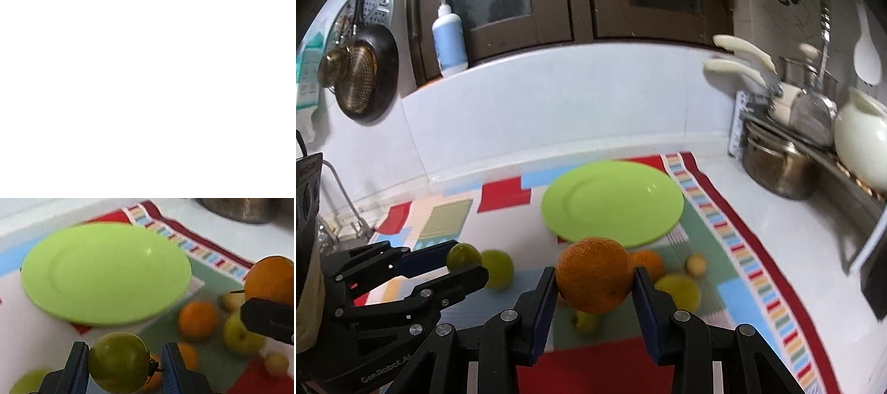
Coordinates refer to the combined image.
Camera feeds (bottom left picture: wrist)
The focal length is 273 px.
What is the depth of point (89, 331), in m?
0.286
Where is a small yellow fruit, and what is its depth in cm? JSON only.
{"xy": [276, 364], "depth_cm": 22.8}
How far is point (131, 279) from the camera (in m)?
0.353
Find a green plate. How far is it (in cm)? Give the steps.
Location: (106, 281)
Endpoints: (21, 277), (191, 272)
Size in pixels = sqrt((191 - 21)^2 + (277 - 272)^2) = 170 px
Actual size: about 21.8 cm
Depth = focal length * actual size / size in pixels = 273 * 21.8 / 170 = 35.0 cm
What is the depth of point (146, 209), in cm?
50.5
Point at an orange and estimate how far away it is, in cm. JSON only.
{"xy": [274, 279], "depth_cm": 13.2}
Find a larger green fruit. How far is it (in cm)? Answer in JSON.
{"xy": [31, 380], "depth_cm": 18.4}
